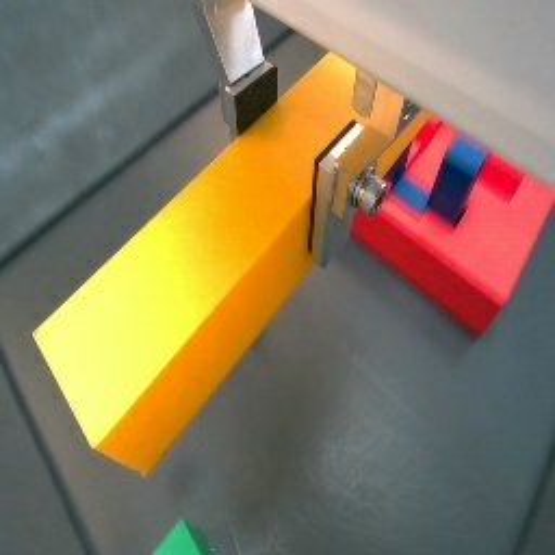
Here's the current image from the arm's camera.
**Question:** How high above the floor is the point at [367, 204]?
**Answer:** Approx. 23.3 cm

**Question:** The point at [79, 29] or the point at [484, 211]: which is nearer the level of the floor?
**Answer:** The point at [484, 211]

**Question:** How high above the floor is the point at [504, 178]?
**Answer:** Approx. 4.2 cm

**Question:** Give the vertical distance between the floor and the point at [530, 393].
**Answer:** Approx. 0.0 cm

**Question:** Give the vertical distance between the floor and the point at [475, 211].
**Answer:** Approx. 5.5 cm

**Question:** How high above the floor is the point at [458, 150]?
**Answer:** Approx. 10.9 cm

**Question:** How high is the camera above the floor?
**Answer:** Approx. 32.4 cm

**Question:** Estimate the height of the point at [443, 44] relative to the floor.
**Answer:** Approx. 29.2 cm

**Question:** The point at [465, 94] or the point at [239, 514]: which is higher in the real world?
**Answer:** The point at [465, 94]

